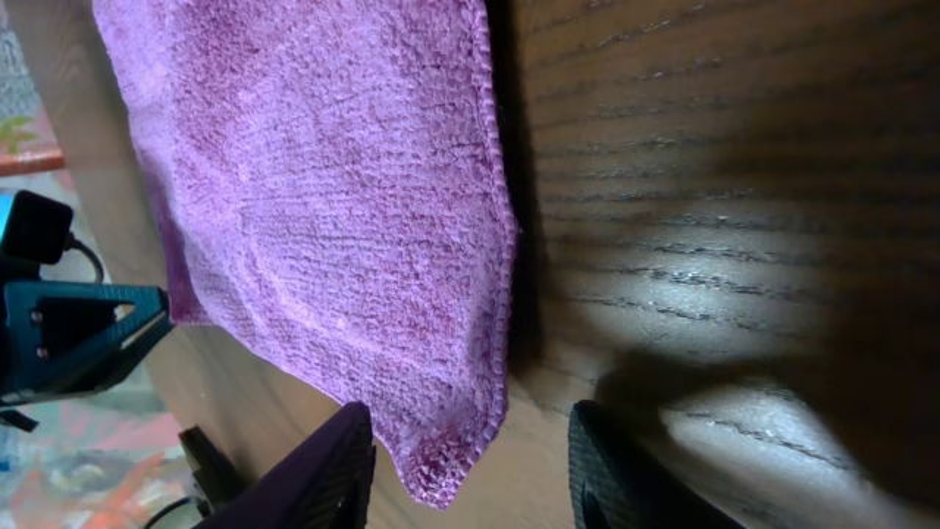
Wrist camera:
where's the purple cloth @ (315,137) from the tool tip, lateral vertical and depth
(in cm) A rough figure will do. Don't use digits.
Left by four centimetres, up by five centimetres and forward by seven centimetres
